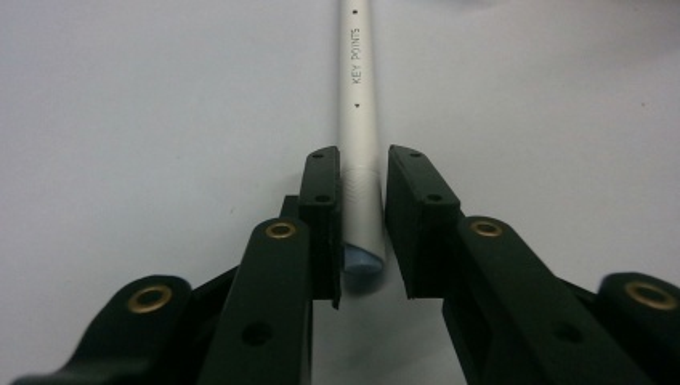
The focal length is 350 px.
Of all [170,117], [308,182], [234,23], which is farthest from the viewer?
[234,23]

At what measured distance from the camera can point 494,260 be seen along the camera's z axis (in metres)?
0.063

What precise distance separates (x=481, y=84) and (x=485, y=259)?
0.092m

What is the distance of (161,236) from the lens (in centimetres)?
10.6

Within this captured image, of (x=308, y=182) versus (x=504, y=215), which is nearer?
(x=308, y=182)

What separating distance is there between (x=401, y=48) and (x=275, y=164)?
2.88 inches

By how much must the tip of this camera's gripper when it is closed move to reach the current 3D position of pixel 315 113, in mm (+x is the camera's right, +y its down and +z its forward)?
(-19, -31, 16)

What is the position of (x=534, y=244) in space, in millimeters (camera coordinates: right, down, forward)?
(58, 15, 103)

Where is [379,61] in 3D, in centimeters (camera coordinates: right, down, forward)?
(1.6, -5.3, 14.0)

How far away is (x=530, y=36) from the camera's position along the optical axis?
5.71 inches

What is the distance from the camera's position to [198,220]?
0.355 ft

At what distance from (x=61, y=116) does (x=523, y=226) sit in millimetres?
166

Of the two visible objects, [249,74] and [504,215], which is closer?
[504,215]

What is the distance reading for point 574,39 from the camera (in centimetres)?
14.3

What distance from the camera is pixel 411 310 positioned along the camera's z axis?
0.095 m

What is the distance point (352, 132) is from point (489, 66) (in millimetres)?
71

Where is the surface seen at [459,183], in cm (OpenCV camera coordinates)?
(3.9, -0.3, 11.3)

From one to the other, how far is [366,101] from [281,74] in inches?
1.75

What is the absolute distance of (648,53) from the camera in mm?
138

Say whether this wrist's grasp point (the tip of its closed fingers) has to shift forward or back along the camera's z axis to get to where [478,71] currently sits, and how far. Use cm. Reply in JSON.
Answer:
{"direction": "forward", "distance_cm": 2.4}

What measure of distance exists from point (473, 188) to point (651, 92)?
0.273 feet

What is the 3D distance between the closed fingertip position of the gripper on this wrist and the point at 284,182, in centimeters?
2.9

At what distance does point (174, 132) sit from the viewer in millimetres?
124

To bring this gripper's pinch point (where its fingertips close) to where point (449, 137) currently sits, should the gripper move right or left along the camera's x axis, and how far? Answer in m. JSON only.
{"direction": "right", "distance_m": 0.029}

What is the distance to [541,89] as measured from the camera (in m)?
0.131

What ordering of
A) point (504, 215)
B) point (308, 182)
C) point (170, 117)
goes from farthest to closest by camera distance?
point (170, 117), point (504, 215), point (308, 182)

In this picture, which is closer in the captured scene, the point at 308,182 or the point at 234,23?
the point at 308,182
